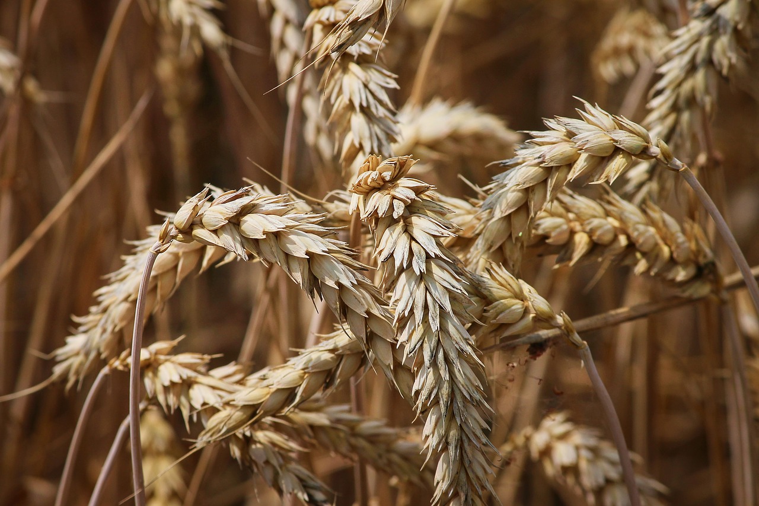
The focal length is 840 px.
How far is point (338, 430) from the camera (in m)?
0.216
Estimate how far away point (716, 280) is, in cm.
22.5
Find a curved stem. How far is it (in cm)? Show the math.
Position in the image: (612, 425)
Opposite edges: (583, 341), (640, 505)
Span in the image = sqrt((640 - 583)**2 + (505 - 341)**2) = 174 px
True span ~ 4.0 cm
Distance = focal length * true span / span in the image = 840 * 4.0 / 174 = 19.3 cm
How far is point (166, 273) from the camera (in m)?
0.203
